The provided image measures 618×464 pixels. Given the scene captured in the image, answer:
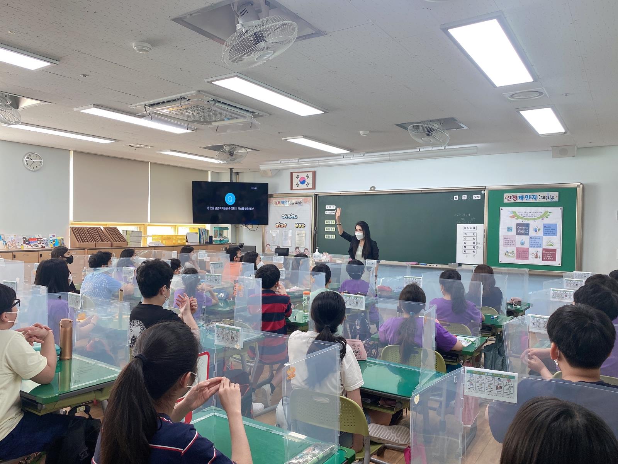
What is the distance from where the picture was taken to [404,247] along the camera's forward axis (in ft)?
25.2

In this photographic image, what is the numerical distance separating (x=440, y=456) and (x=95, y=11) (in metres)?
2.81

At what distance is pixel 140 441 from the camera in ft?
3.52

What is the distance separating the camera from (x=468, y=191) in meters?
7.07

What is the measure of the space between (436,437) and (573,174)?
6.13 meters

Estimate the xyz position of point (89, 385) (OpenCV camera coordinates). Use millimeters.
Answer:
(-1177, 822, 2295)

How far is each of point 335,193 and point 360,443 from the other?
6595 mm

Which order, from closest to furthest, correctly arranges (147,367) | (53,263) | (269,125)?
(147,367) → (53,263) → (269,125)

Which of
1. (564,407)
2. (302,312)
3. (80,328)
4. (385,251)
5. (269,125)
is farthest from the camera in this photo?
(385,251)

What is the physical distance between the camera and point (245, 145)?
6695 millimetres

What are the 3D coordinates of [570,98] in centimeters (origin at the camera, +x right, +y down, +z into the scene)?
(237, -121, 388)

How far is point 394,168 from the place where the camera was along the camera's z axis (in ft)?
25.7

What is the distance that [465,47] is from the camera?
2779 mm

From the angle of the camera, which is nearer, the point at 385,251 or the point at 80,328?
the point at 80,328

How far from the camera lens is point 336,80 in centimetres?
352

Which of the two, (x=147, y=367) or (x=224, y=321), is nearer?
(x=147, y=367)

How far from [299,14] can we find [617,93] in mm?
2981

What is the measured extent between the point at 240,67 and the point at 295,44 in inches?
19.3

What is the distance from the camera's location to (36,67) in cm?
334

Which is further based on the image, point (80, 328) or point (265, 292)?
point (265, 292)

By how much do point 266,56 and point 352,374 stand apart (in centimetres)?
176

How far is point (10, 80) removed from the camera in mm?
3703

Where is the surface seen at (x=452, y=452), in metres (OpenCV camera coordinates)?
(0.47, 0.72, 1.39)
